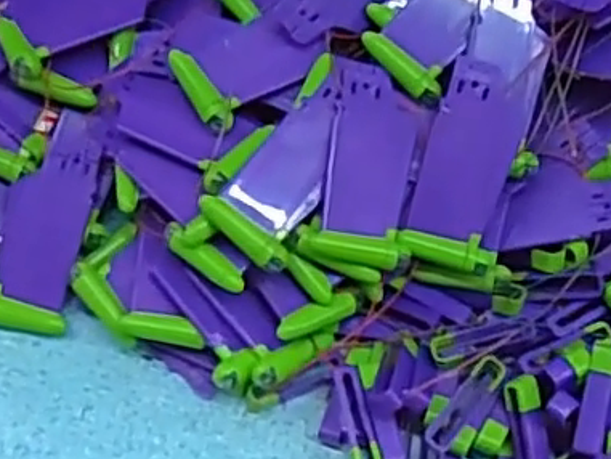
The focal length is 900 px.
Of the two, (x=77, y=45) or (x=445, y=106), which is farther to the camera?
(x=77, y=45)

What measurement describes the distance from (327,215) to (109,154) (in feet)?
0.359

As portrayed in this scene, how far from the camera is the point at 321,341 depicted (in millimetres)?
400

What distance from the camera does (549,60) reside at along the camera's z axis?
0.395 m

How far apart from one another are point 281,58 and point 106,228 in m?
0.115

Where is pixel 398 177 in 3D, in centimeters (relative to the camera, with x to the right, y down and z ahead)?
(4.0, -2.2, 38.8)

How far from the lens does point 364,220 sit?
38.1 cm

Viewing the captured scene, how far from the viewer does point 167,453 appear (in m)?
0.395

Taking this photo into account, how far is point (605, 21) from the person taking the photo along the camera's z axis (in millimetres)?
389

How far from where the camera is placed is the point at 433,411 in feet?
1.249

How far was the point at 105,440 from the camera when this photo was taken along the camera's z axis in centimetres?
39.7

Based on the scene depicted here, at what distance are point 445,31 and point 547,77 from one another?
5.1cm

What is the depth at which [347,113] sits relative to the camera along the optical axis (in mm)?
390

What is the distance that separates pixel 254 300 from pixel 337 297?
3.6cm

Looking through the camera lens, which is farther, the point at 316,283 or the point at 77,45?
the point at 77,45

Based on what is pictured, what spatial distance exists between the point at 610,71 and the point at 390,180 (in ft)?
0.354

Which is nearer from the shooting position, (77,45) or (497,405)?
(497,405)

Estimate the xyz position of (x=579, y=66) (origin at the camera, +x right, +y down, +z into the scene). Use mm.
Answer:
(121, -72, 389)

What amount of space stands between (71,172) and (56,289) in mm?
53

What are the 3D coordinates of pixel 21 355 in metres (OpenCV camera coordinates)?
(-0.125, 0.055, 0.413)

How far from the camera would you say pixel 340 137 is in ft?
1.272
